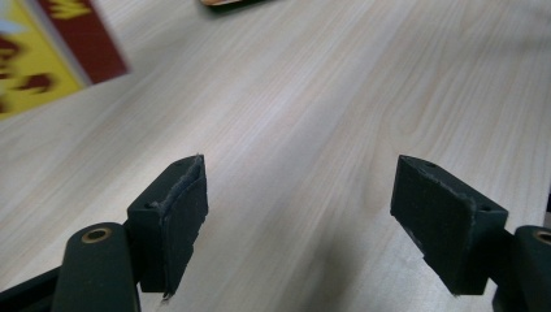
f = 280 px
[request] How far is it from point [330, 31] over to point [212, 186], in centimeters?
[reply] Close to 13.7 cm.
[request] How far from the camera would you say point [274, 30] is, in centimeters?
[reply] Around 20.2 cm.
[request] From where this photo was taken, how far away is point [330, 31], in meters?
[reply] Maybe 0.198 m.
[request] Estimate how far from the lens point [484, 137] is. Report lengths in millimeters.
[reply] Point [484, 137] sits about 150 mm away.
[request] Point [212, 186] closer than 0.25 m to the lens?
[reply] Yep
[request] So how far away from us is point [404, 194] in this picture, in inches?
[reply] It's about 3.6 in away.
